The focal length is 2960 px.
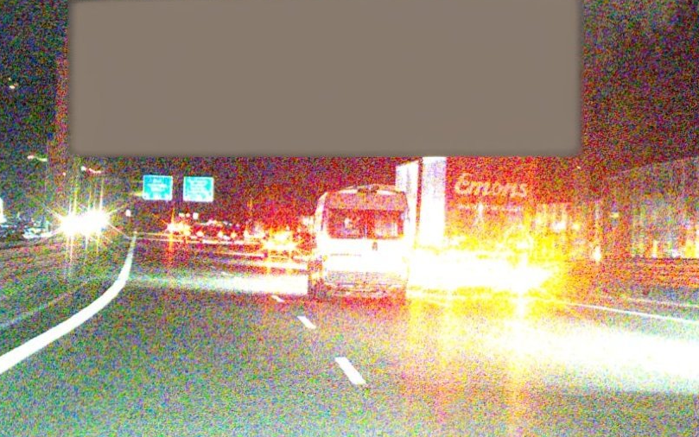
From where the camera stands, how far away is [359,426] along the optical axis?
76.1 feet

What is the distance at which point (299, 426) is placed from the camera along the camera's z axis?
23160mm

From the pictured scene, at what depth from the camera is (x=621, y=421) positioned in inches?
946

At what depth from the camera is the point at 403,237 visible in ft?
210

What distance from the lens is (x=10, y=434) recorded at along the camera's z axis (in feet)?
71.0
